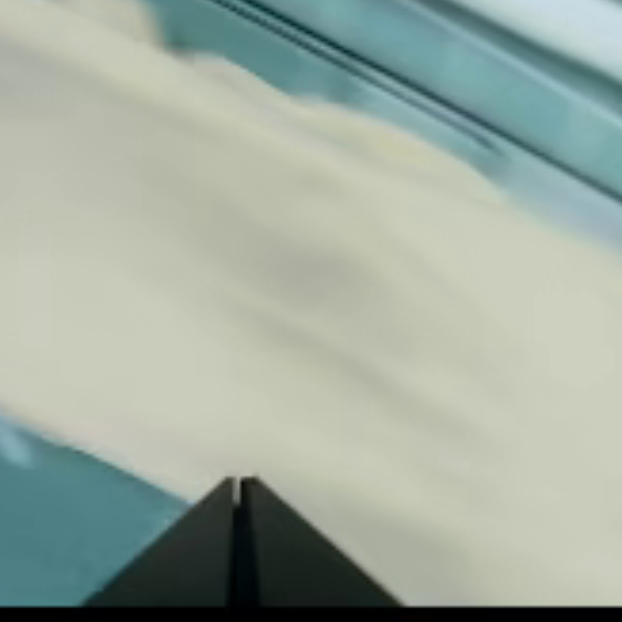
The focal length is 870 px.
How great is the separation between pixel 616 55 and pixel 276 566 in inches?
12.60

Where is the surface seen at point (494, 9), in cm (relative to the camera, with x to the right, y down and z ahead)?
(7.7, -12.9, 38.7)

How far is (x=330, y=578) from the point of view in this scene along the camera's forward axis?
140 millimetres

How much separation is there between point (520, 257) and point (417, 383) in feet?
0.239

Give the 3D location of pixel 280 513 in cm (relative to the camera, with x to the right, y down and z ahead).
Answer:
(-0.6, 4.0, 17.1)

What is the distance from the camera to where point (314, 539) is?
0.157 m

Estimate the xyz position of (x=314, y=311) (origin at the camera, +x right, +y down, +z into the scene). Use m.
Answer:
(0.002, 0.000, 0.402)

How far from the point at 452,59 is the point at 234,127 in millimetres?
99

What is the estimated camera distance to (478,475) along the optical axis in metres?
0.416

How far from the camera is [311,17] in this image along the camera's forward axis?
1.259 ft

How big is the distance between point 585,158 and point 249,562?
29.1 cm

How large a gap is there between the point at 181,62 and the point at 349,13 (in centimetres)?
7.6

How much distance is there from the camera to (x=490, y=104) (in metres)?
0.394

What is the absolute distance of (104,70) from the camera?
0.382 m

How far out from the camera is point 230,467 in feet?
1.335

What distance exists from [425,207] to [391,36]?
7.6 cm

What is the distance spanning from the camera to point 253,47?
384 mm

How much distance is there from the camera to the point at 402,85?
390 millimetres
